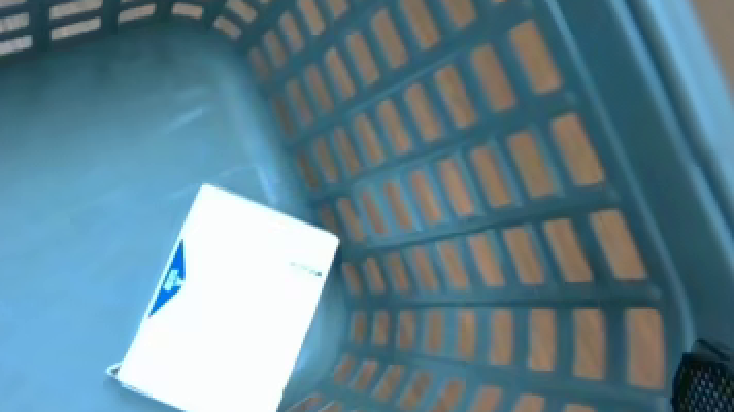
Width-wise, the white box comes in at 79 millimetres.
